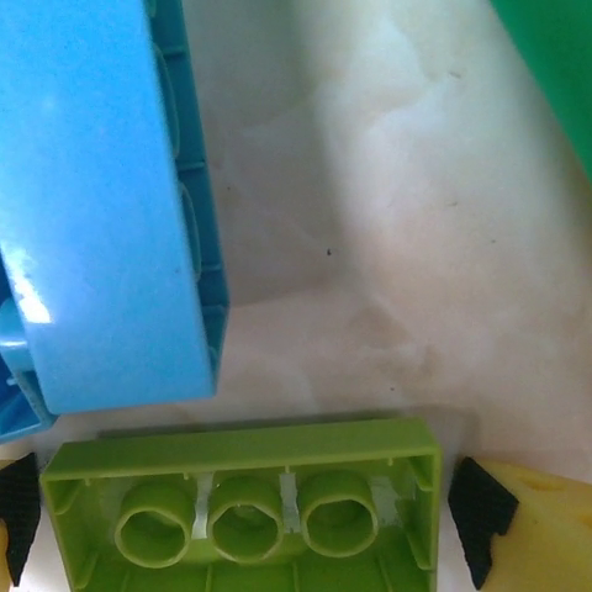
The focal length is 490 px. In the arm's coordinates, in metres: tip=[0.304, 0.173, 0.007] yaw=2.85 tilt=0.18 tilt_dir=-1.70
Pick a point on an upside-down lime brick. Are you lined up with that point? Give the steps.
Upside-down lime brick: pixel (242, 506)
Spot straight below the gripper: (245, 484)
Gap right in the picture ~ -0.001 m
Gap up in the picture ~ 0.000 m
Picture right, in the arm's axes = (cos(yaw), sin(yaw)) = (cos(2.85), sin(2.85)) = (-0.958, 0.287)
Picture up, in the arm's axes = (-sin(yaw), cos(yaw)) = (-0.287, -0.958)
Move = gap right * picture right + gap up * picture up = -0.001 * (-0.958, 0.287) + 0.000 * (-0.287, -0.958) = (0.001, 0.000) m
Goal = tip + move = (0.304, 0.173) + (0.001, 0.000) = (0.305, 0.173) m
Length of the move = sqrt(0.001**2 + 0.000**2) = 0.001 m
Lined up (within 0.02 m)? 0.001 < 0.02, so yes
